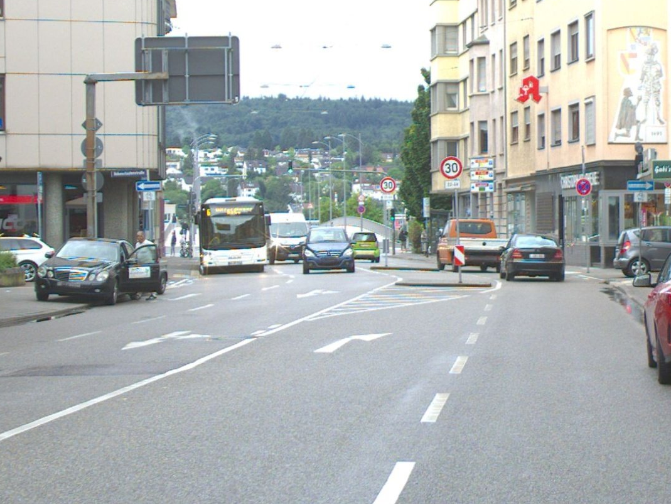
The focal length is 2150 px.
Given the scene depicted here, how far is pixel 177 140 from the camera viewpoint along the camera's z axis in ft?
244

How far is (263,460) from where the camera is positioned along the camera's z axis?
14342 millimetres

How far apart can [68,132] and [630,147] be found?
65.5 ft

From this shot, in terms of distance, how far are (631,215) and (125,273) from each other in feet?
106

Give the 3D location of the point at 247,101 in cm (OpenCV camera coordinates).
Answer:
(-231, -395, 5676)

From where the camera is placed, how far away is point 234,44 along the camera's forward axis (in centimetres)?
5691

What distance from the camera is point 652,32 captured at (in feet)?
251

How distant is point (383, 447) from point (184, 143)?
62.8 metres

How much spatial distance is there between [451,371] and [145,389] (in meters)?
4.04

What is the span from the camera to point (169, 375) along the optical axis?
23.1 meters

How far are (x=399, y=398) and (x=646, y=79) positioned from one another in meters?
58.0

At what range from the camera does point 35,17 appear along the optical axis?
7177 cm

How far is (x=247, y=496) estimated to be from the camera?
1246cm

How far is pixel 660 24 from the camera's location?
76502 millimetres

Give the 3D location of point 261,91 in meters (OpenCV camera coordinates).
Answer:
(-1.96, -4.22, 56.84)

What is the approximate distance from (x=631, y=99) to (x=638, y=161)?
2201 millimetres

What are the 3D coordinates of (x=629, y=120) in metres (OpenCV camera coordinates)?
(10.50, -4.65, 76.58)

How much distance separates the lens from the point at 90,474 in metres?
13.6
